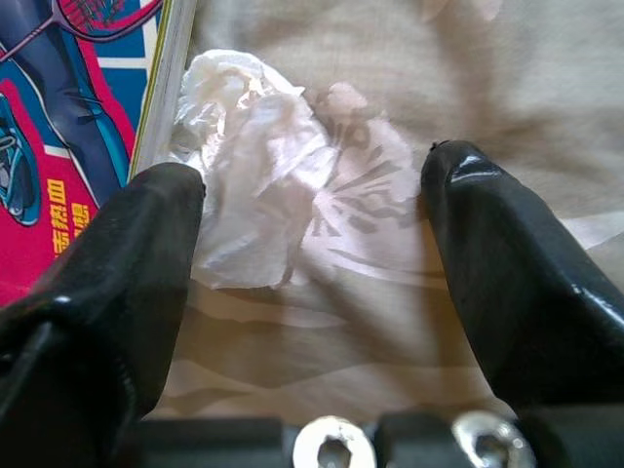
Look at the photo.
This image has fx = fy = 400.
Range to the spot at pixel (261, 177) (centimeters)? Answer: 10.0 cm
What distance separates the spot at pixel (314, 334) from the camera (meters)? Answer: 0.104 m
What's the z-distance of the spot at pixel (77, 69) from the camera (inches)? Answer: 4.3 in
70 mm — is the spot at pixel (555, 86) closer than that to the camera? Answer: no
